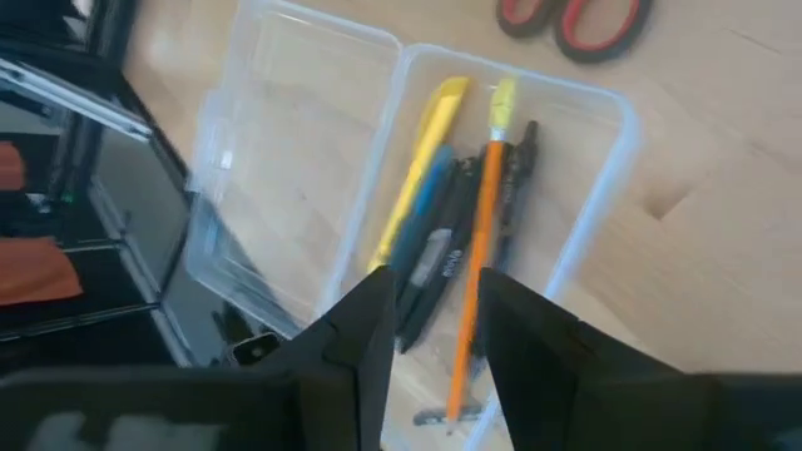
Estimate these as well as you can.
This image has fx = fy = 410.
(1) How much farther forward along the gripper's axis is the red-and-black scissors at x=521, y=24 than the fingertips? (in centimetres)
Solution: 13.4 cm
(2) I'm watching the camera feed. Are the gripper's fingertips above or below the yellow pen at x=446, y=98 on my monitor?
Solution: Below
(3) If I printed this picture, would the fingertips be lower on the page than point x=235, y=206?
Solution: Yes
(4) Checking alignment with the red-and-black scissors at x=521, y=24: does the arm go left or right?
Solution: Right
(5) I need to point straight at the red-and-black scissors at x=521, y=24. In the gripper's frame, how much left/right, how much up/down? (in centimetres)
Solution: Right: 5.1 cm, then up: 8.0 cm
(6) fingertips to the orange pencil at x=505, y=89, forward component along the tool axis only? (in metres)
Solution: 0.115 m
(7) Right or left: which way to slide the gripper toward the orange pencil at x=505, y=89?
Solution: Right
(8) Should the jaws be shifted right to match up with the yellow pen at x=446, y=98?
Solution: Yes
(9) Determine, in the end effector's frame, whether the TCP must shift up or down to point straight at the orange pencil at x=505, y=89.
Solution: Up
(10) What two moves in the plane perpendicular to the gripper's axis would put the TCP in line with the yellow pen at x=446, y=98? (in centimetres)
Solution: Right: 1.5 cm, then up: 4.3 cm
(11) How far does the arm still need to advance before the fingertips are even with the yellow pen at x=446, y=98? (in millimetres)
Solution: 144 mm
